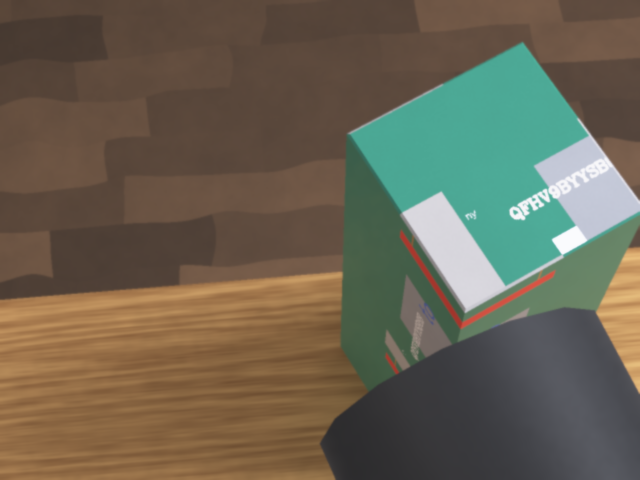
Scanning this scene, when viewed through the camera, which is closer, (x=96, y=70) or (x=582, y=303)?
(x=582, y=303)

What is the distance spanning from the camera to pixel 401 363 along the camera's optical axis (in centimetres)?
55.3

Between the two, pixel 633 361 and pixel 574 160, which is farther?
pixel 633 361

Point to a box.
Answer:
(474, 215)

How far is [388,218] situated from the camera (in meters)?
0.47

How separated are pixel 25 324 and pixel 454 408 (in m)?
0.39

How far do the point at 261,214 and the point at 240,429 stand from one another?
1.02 meters

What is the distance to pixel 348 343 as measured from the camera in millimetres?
632

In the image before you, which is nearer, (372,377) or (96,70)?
(372,377)

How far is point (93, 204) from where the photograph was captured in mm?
1656

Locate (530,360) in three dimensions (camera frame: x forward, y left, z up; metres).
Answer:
(0.301, -0.044, -0.025)

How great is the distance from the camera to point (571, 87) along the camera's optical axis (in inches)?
67.44

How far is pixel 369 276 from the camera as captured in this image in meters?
0.53

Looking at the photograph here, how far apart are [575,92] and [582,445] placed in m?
1.45

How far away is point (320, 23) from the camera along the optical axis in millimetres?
1748

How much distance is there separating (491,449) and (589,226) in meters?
0.17

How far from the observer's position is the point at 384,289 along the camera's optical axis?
519mm

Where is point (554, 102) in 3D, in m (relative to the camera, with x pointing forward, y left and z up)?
(0.464, -0.075, 0.044)
